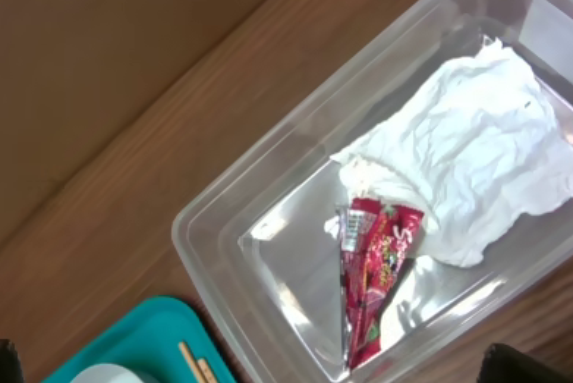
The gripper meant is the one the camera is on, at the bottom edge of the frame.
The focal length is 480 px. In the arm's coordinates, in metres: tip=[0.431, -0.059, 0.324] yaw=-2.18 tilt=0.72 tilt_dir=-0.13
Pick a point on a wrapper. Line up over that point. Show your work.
Wrapper: pixel (372, 261)
Spot straight below the gripper: (399, 309)
Error right in the picture: about -0.012 m
Error up in the picture: about 0.037 m
Picture right, in the arm's axes = (cos(yaw), sin(yaw)) = (cos(-2.18), sin(-2.18)) = (-0.572, -0.820)
Picture up, in the arm's axes = (-sin(yaw), cos(yaw)) = (0.820, -0.572)
Move = error right * picture right + error up * picture up = -0.012 * (-0.572, -0.820) + 0.037 * (0.820, -0.572) = (0.037, -0.011) m
Target = tip + move = (0.431, -0.059) + (0.037, -0.011) = (0.468, -0.070) m
Distance to move = sqrt(0.037^2 + (-0.011)^2) = 0.039 m
Lined up already (within 0.02 m)? 0.039 >= 0.02, so no
